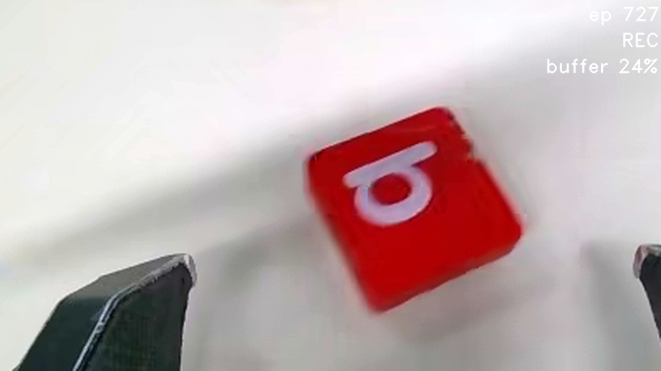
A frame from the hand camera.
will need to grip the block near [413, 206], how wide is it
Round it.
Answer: 3 centimeters
